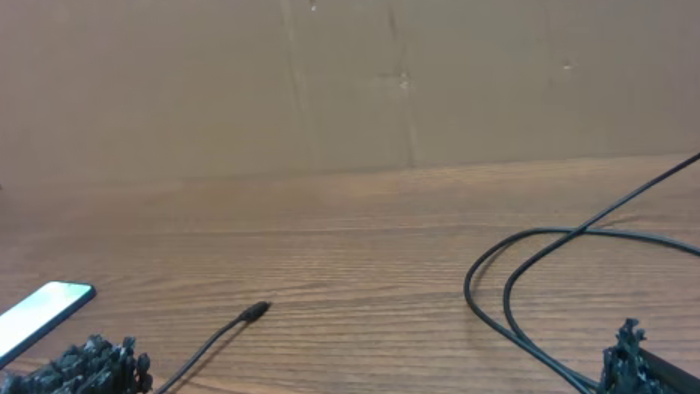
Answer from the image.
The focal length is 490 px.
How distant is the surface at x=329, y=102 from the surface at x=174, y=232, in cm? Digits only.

26.0

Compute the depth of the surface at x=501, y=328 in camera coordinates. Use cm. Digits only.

35.0

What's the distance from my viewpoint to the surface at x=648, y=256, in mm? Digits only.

393

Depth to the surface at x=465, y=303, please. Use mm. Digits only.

389

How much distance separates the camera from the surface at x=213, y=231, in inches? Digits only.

23.8

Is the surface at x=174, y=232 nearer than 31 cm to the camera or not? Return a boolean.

False

